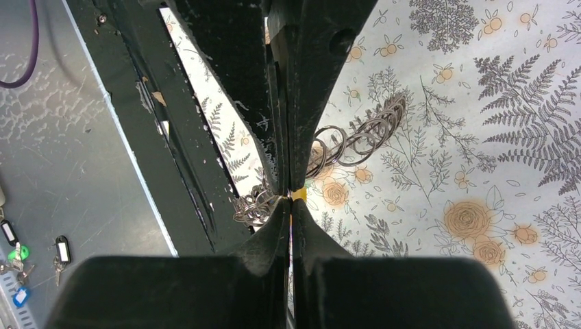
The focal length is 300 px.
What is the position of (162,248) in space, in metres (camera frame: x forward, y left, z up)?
(0.419, 0.186, -0.114)

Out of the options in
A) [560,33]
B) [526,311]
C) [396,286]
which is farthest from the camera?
[526,311]

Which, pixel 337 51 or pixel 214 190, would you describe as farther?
pixel 214 190

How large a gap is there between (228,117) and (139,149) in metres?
0.141

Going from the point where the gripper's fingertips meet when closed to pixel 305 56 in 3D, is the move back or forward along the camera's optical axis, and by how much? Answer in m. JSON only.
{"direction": "back", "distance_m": 0.068}

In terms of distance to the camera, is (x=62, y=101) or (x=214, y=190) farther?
(x=62, y=101)

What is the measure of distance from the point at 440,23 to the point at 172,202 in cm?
38.2

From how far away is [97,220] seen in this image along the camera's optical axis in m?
0.443

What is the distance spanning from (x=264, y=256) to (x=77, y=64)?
47.9 centimetres

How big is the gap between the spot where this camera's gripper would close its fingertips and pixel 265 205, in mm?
207

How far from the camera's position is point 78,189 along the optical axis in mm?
445

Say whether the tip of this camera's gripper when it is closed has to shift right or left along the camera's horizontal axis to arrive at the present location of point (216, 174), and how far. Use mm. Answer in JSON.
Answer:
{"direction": "left", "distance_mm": 97}

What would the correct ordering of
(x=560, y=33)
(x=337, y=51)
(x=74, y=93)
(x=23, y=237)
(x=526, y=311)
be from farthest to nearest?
1. (x=23, y=237)
2. (x=74, y=93)
3. (x=526, y=311)
4. (x=560, y=33)
5. (x=337, y=51)

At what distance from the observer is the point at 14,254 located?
0.501m

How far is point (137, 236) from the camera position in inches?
16.83

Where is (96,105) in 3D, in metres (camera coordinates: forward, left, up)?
(0.414, 0.277, 0.087)

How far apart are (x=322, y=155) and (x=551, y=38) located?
242mm

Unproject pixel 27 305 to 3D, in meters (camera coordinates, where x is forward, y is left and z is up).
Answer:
(0.515, 0.467, -0.241)

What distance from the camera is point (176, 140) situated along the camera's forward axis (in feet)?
1.277

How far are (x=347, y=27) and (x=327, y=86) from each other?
0.80 inches

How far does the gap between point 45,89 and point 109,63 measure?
5.07 inches

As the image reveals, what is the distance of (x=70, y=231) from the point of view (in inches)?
18.17

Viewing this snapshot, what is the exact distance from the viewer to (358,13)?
0.238ft

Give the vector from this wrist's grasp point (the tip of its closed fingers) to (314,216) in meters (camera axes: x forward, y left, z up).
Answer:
(0.206, -0.026, -0.040)

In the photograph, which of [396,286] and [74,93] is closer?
[396,286]

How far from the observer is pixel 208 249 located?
39.7 centimetres

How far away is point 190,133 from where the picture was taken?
383mm
